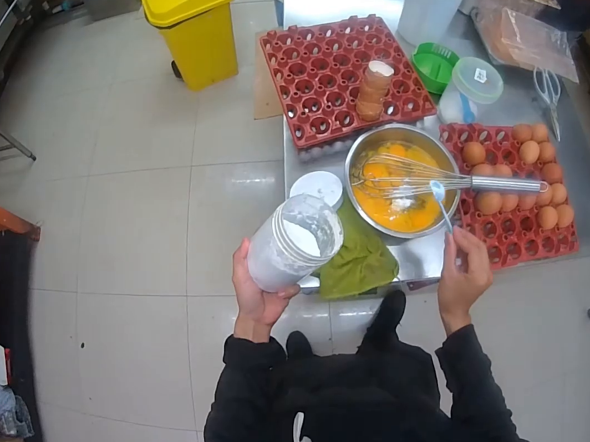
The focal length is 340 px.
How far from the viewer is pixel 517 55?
0.652 m

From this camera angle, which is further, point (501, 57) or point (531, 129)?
point (501, 57)

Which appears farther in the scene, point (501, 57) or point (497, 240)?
point (501, 57)

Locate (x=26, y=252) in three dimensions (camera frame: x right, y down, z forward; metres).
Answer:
(-1.295, 0.157, 1.266)

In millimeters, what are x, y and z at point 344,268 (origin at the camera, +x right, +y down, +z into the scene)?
(80, 77, 552)

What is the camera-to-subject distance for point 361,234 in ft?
1.853

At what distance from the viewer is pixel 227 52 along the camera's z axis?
4.987ft

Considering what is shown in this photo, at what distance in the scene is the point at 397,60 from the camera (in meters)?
0.647

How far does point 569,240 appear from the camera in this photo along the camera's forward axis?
0.546 m

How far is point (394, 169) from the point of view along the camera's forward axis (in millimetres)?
594

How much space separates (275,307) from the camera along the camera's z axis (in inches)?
18.57

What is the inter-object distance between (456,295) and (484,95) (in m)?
0.374

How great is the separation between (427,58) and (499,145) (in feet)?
0.868

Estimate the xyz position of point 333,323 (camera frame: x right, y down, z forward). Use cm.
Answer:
(15.8, 42.8, 138.0)

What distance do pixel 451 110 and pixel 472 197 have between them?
200 mm

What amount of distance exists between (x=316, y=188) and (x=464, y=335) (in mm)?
334

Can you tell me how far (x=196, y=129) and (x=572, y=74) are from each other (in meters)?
1.601

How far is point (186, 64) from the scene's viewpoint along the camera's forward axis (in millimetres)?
1486

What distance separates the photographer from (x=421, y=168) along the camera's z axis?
0.594 metres

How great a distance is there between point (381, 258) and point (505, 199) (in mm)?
260
